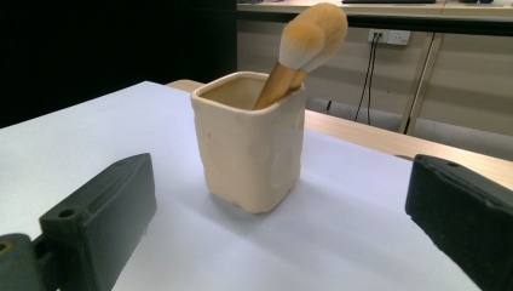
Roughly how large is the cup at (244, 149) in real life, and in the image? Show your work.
Physical size ≈ 13.2 cm
Opposite edges: (241, 207), (250, 71)
Size in the image = sqrt((250 - 241)^2 + (207 - 71)^2) = 136 px
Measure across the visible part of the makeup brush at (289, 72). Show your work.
Physical size ≈ 5.9 cm
Opposite edges: (279, 100), (309, 22)
Size in the image = sqrt((309 - 279)^2 + (100 - 22)^2) = 84 px
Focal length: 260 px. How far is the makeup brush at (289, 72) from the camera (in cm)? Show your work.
Depth = focal length * physical size / size in the image = 260 * 5.9 / 84 = 18.3 cm
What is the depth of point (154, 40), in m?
1.102
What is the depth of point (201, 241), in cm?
22.4
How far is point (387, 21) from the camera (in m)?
0.862
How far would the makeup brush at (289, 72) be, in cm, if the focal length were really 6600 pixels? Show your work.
Depth = focal length * physical size / size in the image = 6600 * 5.9 / 84 = 463.6 cm
